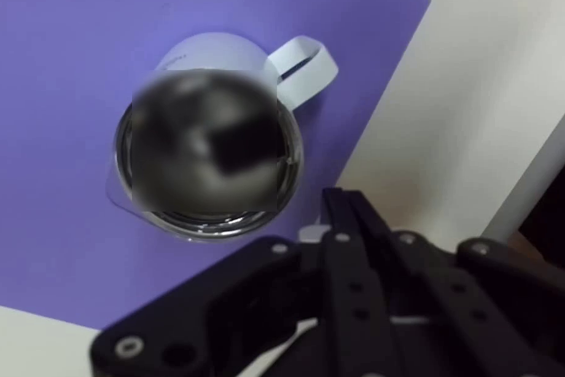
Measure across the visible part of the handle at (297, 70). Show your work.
Actual size ~ 2.8 cm
Endpoints: (278, 85), (326, 50)
Size in pixels = sqrt((326 - 278)**2 + (85 - 50)**2) = 59 px
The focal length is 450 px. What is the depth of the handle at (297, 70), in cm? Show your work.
Distance from the camera = focal length * actual size / size in pixels = 450 * 2.8 / 59 = 21.4 cm
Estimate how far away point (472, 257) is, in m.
0.116
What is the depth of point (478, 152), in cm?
32.4
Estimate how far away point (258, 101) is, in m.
0.202
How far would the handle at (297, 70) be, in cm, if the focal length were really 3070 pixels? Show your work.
Distance from the camera = focal length * actual size / size in pixels = 3070 * 2.8 / 59 = 145.7 cm
